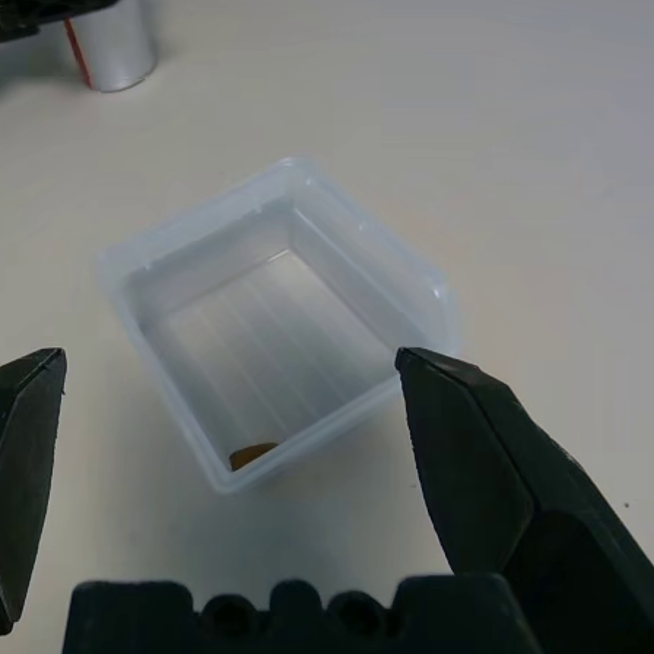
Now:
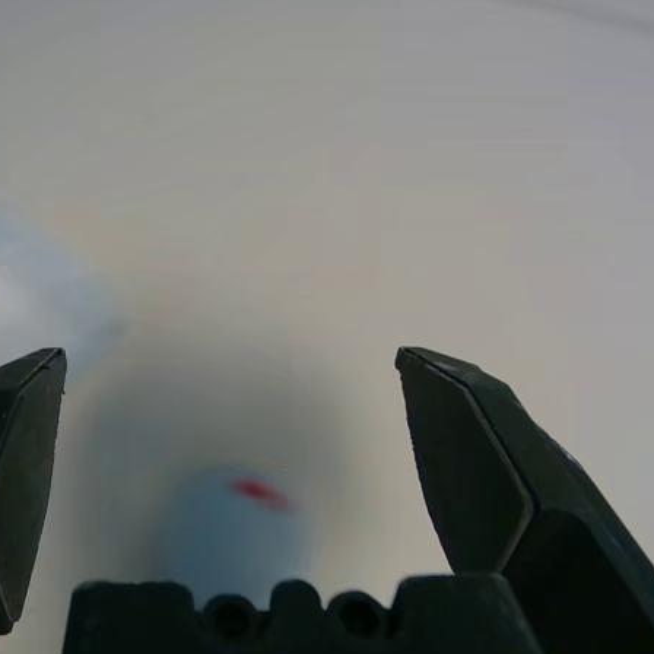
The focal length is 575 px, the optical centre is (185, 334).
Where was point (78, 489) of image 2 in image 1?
[366, 531]
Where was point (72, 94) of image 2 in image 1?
[395, 72]
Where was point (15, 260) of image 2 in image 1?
[316, 248]
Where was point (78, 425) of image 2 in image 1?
[372, 456]
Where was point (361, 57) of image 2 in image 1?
out of view
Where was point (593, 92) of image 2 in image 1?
out of view
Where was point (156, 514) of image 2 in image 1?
hidden
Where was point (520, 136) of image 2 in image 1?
out of view
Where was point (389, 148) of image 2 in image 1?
out of view
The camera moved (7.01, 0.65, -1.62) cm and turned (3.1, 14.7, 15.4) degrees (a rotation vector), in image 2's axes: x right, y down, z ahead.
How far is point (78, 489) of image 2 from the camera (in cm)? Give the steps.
Same point in image 1: (366, 531)
Lens distortion: small
Corrected for the turn = (366, 531) rotated by (-3.1, -14.7, -15.4) degrees = (264, 520)
Disparity in x = 264 - 78 = 186 px
Pixels from centre = 264 - 185 = 79 px
Depth = (focal length * move right - pixels from centre * move ahead) / disparity = (575 * 7.01 - 79 * (-1.62)) / 186 = (4030.75 - (-127.98)) / 186 = 4158.73 / 186 = 22.4 cm
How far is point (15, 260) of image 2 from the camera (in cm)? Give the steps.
Same point in image 1: (316, 248)
Lens distortion: small
Corrected for the turn = (316, 248) rotated by (-3.1, -14.7, -15.4) degrees = (145, 269)
Disparity in x = 145 - 15 = 130 px
Pixels from centre = 145 - 185 = -40 px
Depth = (focal length * move right - pixels from centre * move ahead) / disparity = (575 * 7.01 - (-40) * (-1.62)) / 130 = (4030.75 - 64.8) / 130 = 3965.95 / 130 = 30.5 cm
